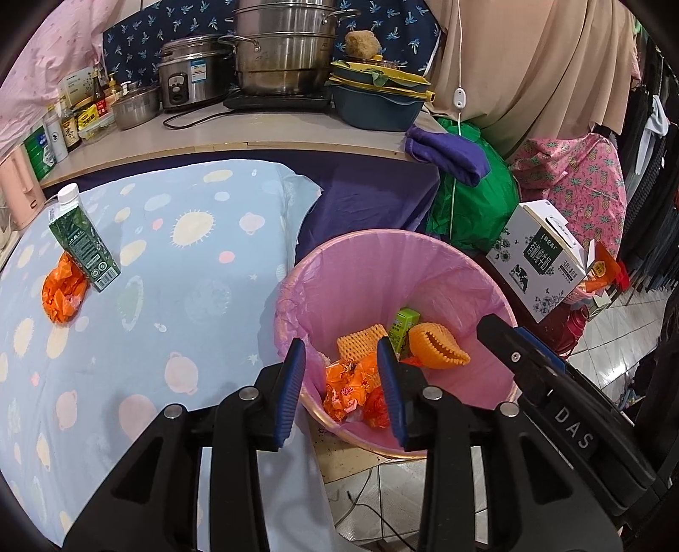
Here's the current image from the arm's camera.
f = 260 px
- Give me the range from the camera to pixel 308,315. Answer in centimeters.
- The camera is 26.8 cm from pixel 308,315.
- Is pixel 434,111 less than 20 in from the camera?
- no
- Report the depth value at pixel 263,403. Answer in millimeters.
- It's roughly 74 mm from the lens.
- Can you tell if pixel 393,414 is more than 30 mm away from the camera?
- yes
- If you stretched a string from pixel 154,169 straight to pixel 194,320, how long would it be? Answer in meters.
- Roughly 0.414 m in a straight line.
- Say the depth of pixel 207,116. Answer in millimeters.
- 531 mm or so.
